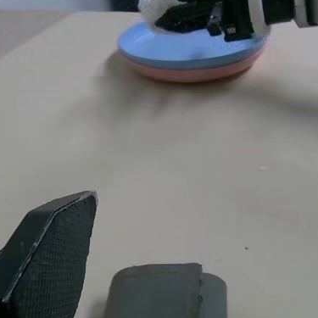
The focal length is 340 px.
Between point (81, 284) and point (161, 28), the more distant from the lens is point (161, 28).
In the real scene, the pink plate at (194, 74) and point (145, 64) are separated by 2.3 inches, point to point.
The distance between the lens and the pink plate at (194, 74) is 14.7 inches.
The actual distance between point (215, 135) and point (256, 2) is close to 5.2 inches.
Between point (71, 220) and point (81, 284), the distance is 0.7 inches.
Measured from the camera, point (215, 135) is 12.4 inches away.
Along the camera's viewing axis, point (145, 64) is 15.4 inches out.
